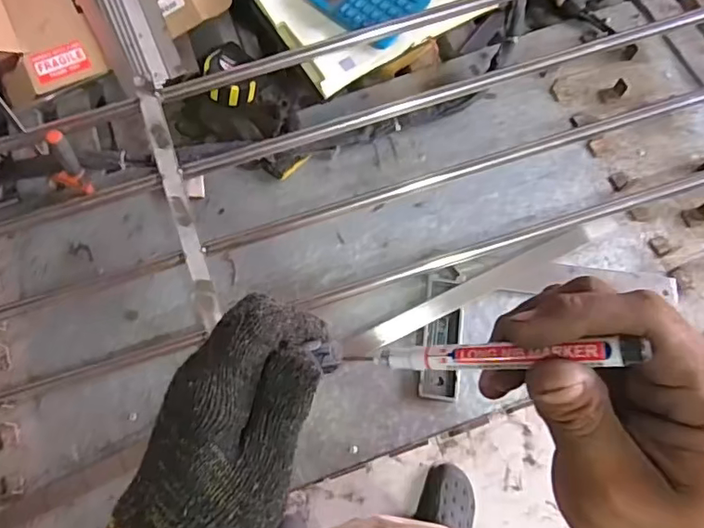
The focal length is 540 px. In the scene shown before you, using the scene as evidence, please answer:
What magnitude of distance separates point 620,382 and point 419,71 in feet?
2.162

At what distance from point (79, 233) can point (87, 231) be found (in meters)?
0.011

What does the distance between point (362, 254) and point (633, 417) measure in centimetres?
49.8

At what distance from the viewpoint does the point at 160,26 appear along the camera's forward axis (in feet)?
2.507

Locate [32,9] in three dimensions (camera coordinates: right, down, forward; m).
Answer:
(-0.474, -0.378, 0.763)

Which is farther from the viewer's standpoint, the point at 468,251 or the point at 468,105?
the point at 468,105

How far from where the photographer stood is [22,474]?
60.7 cm

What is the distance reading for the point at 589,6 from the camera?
0.844 metres

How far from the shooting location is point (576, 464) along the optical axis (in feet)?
0.725

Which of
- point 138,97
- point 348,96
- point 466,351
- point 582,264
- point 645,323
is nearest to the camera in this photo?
point 645,323

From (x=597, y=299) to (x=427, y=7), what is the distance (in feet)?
2.032

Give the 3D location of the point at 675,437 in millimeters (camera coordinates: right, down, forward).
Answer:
(118, 63, 210)

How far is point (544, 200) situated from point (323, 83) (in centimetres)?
32.8

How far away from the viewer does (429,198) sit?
2.396 feet

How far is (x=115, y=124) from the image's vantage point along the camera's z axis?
0.784 meters

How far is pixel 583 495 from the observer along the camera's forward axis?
0.222 m

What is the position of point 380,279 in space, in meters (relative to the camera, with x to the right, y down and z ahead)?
(0.034, 0.019, 0.698)

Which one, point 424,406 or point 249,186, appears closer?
point 424,406

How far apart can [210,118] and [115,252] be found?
232mm

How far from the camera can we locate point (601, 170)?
751mm

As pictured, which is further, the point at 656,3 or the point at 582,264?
the point at 656,3

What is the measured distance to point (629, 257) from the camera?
0.707 m

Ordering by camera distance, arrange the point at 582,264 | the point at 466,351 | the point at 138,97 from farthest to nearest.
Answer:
the point at 582,264 > the point at 138,97 > the point at 466,351
